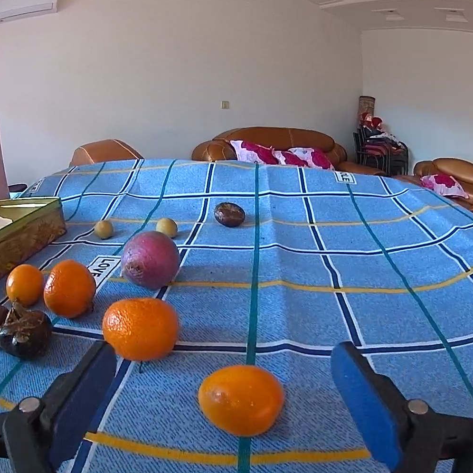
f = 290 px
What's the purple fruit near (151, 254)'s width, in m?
roughly 0.05 m
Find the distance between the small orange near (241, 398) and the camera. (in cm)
I'd estimate 12 cm.
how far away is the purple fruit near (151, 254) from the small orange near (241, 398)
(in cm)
Just about 14 cm.
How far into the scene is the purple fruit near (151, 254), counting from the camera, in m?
Estimated at 0.23 m.
